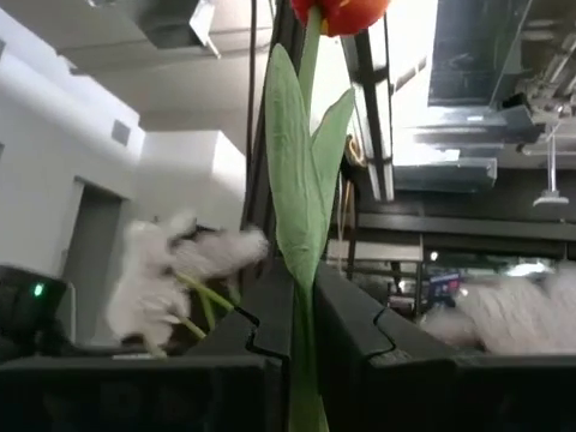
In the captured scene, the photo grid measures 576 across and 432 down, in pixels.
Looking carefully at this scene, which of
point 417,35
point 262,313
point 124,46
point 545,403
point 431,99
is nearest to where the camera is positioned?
point 545,403

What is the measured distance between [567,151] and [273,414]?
3794mm

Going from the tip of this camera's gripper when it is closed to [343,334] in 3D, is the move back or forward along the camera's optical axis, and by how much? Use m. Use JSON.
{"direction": "back", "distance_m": 0.038}

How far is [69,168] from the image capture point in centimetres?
344.9

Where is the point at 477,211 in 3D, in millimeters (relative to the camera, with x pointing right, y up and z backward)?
(1540, 35, -3252)

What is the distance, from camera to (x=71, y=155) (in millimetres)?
3443

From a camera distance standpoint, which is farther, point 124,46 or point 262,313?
point 124,46

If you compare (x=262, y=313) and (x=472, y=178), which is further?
(x=472, y=178)

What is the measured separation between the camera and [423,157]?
3.081m

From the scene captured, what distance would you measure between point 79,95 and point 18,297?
3.610 meters

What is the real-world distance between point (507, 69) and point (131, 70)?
276.3cm

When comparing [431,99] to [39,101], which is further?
[39,101]

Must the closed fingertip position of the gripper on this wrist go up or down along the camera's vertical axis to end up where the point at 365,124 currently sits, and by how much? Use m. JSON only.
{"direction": "up", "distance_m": 0.566}

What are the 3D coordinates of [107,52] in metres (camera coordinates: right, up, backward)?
(-1.453, 1.317, -3.058)

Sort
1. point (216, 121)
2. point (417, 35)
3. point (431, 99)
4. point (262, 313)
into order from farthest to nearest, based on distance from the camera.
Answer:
point (216, 121), point (431, 99), point (417, 35), point (262, 313)

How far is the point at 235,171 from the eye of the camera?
3.737 m

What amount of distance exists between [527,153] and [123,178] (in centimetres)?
364.6

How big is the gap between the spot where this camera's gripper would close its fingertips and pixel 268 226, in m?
0.293

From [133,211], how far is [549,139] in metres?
3.540

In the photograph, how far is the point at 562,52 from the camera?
229.8 centimetres

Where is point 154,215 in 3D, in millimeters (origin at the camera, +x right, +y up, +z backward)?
(-1265, 6, -3641)

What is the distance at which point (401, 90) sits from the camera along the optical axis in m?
2.496

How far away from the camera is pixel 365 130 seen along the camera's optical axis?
2.436 meters

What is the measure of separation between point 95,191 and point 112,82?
108.5 centimetres

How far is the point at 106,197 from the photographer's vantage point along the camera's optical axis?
3.789 m

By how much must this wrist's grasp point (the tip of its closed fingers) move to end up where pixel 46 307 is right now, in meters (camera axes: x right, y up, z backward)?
(-0.282, -0.087, -0.323)

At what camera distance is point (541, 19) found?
2130 millimetres
